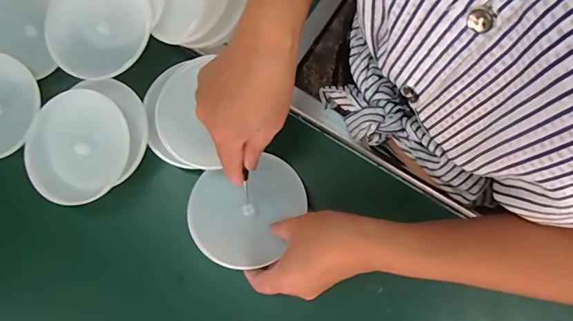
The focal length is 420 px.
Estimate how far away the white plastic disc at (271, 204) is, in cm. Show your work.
Edges: (186, 210), (307, 210)
Actual size ≈ 11.8 cm
Size in pixels = 307 - 186 = 121 px
Distance from the camera = focal length * actual size / size in pixels = 420 * 11.8 / 121 = 41.0 cm
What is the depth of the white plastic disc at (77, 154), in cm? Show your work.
Edges: (77, 88), (77, 205)
Actual size ≈ 11.4 cm
Size in pixels = 205 - 88 = 117 px
Distance from the camera = focal length * actual size / size in pixels = 420 * 11.4 / 117 = 40.9 cm
